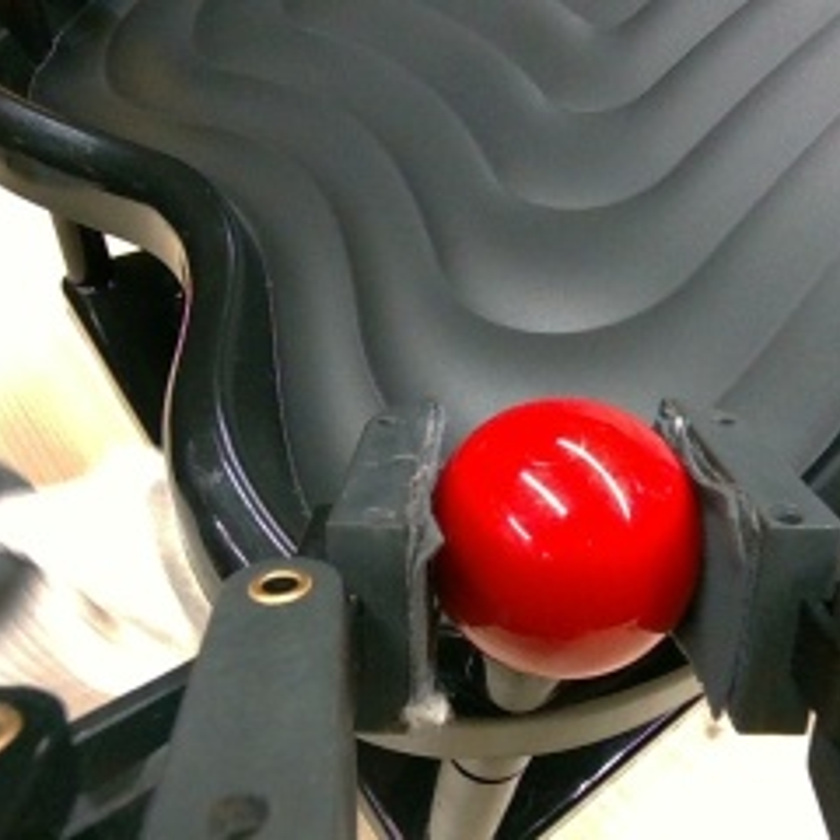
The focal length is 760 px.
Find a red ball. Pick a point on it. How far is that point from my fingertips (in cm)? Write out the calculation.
Where the fingertips would meet: at (542, 463), depth ≈ 11.2 cm
Red ball: at (568, 512), depth ≈ 8.2 cm
Forward = object depth − fingertip depth = 8.2 − 11.2 = -3.0 cm
Right of the fingertips ≈ 0.0 cm
Down from the fingertips ≈ 0.4 cm
Distance = √(forward² + right² + down²) = √((-3.0)² + 0.0² + 0.4²) = 3.0 cm
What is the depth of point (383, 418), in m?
0.10
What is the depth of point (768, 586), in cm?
7.4
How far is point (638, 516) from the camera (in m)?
0.08
